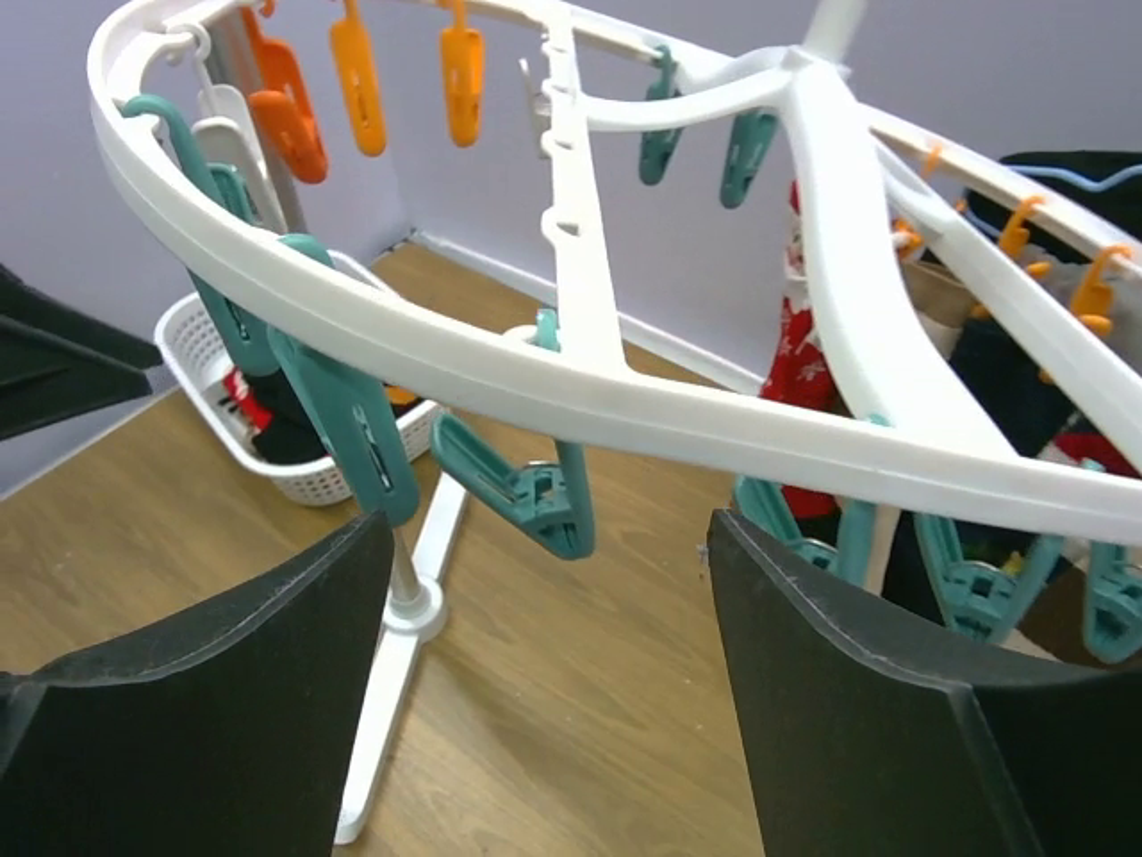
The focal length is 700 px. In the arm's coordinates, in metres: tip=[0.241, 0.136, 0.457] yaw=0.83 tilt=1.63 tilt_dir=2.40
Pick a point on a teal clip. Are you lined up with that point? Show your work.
Teal clip: at (347, 406)
Where the gripper would land if lowered straight down: (547, 524)
Gap right in the image ~ -0.042 m
Gap up in the image ~ 0.018 m
Image right, in the arm's axes = (cos(yaw), sin(yaw)) = (cos(0.83), sin(0.83)) = (0.675, 0.738)
Image up, in the arm's axes = (-sin(yaw), cos(yaw)) = (-0.738, 0.675)
Move = gap right * image right + gap up * image up = -0.042 * (0.675, 0.738) + 0.018 * (-0.738, 0.675) = (-0.042, -0.019) m
Target = tip + move = (0.241, 0.136) + (-0.042, -0.019) = (0.199, 0.117) m
Length of the move = sqrt((-0.042)**2 + (-0.019)**2) = 0.046 m
Lined up (within 0.02 m)? 0.046 >= 0.02, so no
